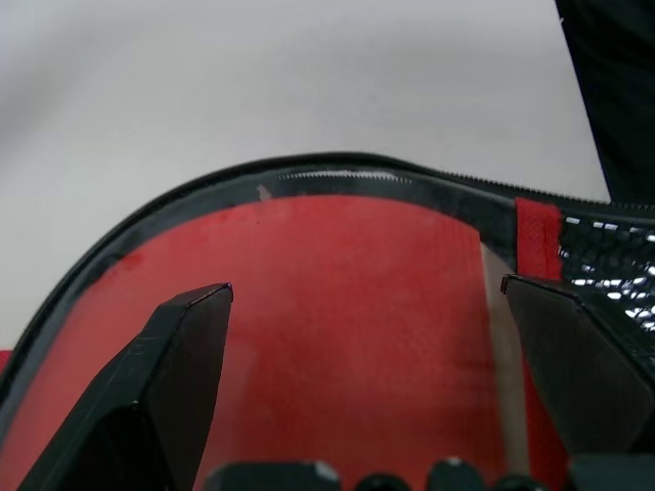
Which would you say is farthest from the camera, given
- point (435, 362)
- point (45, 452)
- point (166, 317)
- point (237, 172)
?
point (237, 172)

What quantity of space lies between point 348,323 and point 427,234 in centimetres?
3.7

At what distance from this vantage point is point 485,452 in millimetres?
96

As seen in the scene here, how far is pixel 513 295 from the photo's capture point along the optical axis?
0.100m

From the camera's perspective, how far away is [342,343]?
0.369ft

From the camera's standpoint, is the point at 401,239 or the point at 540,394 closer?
the point at 540,394

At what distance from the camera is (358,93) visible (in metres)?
0.213

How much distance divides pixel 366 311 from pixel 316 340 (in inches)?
0.65

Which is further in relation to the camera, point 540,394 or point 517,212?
point 517,212

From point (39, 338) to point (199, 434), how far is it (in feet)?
0.315

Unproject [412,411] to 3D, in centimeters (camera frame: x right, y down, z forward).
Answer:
(2.2, 4.2, 10.3)

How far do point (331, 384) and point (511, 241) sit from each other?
0.070 m

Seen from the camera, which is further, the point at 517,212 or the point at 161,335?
the point at 517,212

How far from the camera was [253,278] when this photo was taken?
0.127 m

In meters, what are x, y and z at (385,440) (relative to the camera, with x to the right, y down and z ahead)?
(0.014, 0.048, 0.100)

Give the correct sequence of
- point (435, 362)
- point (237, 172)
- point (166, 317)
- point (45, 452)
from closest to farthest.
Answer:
point (45, 452), point (166, 317), point (435, 362), point (237, 172)

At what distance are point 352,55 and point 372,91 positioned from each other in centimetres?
3.6

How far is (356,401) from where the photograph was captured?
10.5 centimetres

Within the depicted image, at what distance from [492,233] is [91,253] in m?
0.145

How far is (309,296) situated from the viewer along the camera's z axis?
12.1 centimetres

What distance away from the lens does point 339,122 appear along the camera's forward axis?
8.01 inches

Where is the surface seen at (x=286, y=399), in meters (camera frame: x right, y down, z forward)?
(-0.011, 0.040, 0.106)

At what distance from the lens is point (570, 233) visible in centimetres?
11.9
